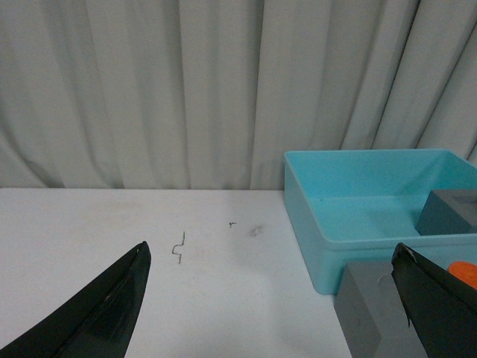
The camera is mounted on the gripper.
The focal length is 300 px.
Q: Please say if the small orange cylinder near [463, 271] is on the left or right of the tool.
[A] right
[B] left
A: [A] right
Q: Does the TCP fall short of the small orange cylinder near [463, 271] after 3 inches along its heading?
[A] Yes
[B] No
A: [A] Yes
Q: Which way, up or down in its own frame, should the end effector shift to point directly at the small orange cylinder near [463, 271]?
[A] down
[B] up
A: [A] down
